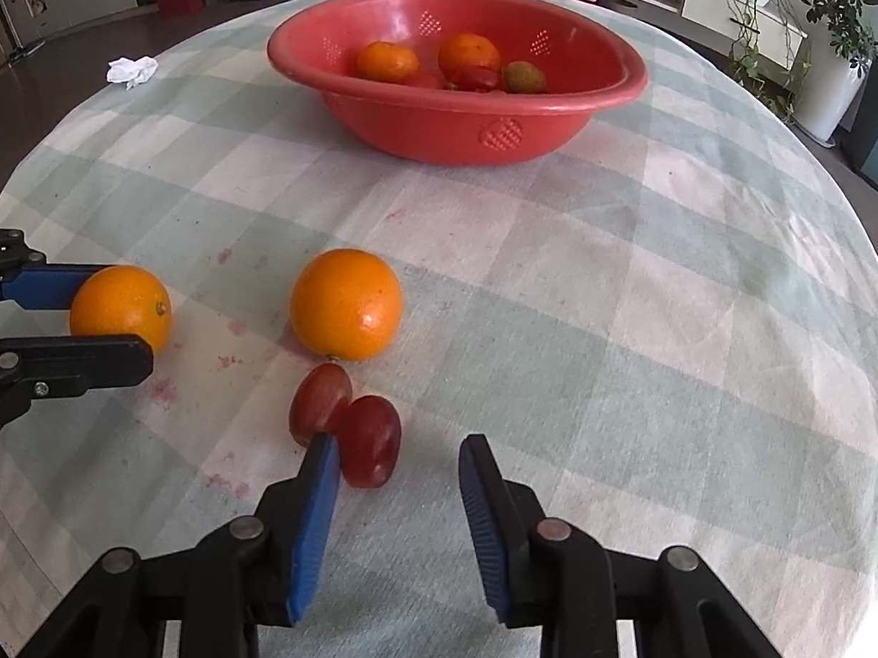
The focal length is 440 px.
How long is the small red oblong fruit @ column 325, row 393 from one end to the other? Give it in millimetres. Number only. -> 26
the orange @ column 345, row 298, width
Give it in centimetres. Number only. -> 3.6
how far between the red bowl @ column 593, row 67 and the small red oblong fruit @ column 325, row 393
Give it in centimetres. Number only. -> 22.8
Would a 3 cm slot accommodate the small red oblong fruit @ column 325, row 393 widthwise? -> yes
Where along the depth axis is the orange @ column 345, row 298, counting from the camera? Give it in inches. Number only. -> 5.2
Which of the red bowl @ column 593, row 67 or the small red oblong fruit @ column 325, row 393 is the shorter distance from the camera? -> small red oblong fruit
